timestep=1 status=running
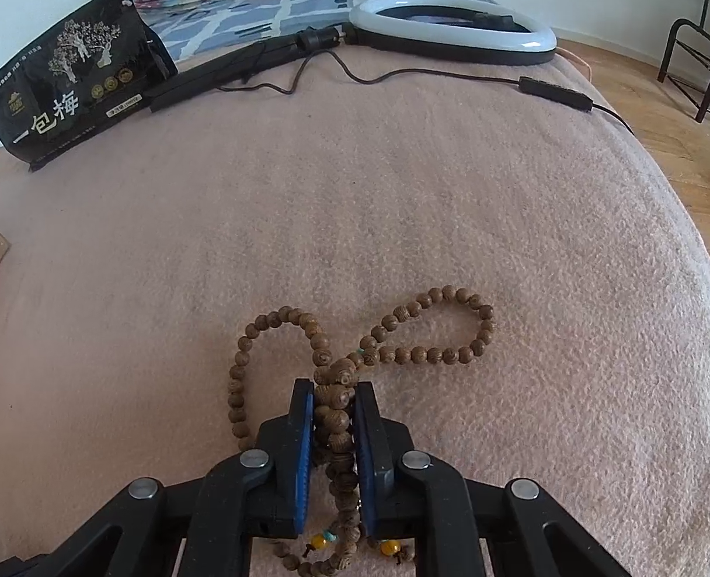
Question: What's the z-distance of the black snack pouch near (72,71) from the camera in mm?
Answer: 249 millimetres.

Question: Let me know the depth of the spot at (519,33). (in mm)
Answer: 273 millimetres.

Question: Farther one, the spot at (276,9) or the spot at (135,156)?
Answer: The spot at (276,9).

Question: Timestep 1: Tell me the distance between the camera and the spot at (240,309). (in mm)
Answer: 167 millimetres.

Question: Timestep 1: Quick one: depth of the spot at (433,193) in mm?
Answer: 195 millimetres.

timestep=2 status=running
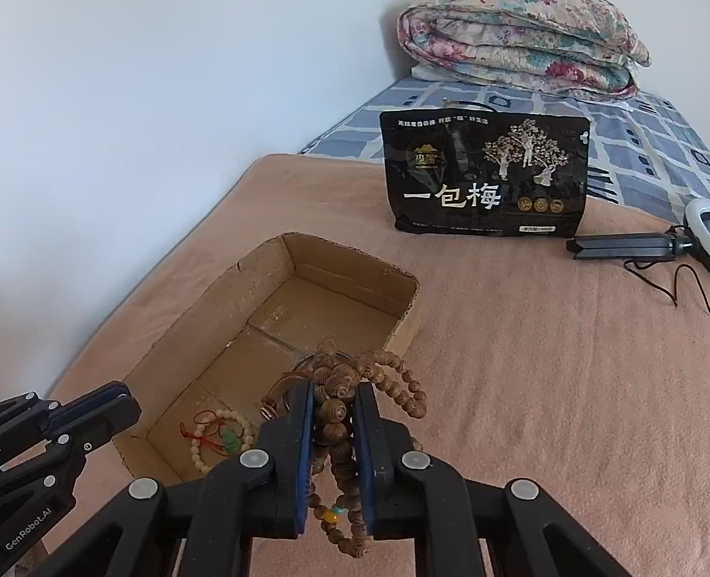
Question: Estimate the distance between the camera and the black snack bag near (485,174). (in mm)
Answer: 371 millimetres.

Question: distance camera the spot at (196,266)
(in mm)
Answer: 457 millimetres.

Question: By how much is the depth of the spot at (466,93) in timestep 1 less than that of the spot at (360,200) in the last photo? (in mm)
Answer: 247 millimetres.

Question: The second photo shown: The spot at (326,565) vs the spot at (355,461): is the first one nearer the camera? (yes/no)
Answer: No.

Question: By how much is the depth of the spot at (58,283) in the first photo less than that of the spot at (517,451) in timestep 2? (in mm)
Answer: 46 millimetres.

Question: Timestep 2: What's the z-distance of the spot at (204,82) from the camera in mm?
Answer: 468 millimetres.

